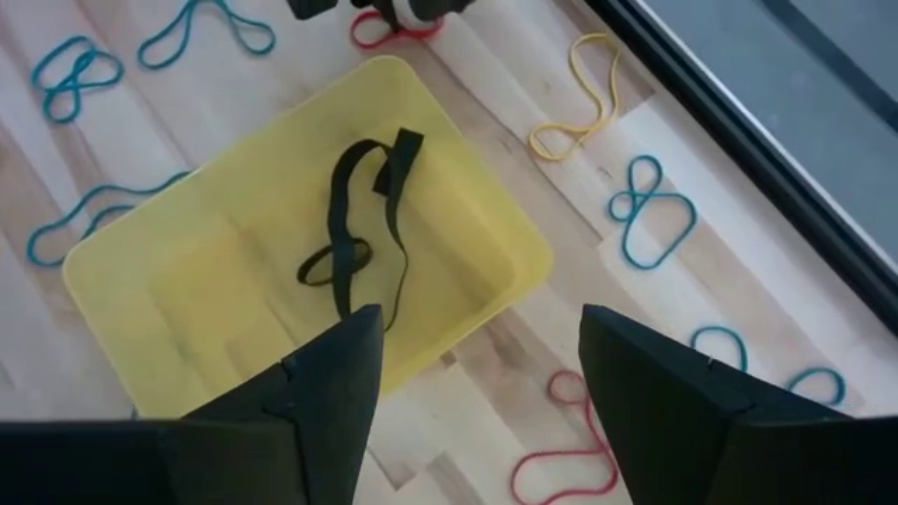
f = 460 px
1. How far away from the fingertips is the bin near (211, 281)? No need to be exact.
30 cm
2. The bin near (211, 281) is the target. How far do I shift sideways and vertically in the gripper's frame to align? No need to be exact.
19 cm to the left and 8 cm down
